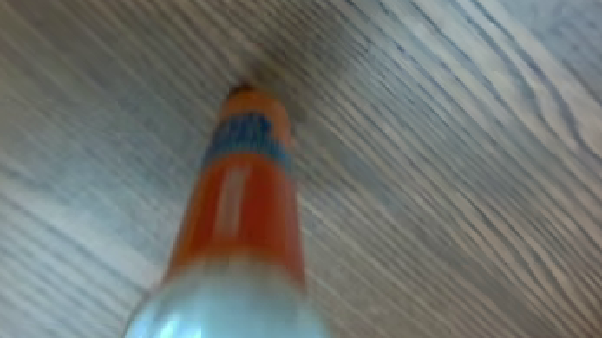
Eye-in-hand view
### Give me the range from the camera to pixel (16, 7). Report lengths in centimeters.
19.1 cm

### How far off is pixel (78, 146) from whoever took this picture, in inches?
8.2 in

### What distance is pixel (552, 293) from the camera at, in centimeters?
24.1 cm

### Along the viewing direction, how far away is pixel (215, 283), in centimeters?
8.2 cm

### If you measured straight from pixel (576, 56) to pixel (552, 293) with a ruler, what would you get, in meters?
0.096 m

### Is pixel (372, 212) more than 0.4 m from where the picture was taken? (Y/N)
N

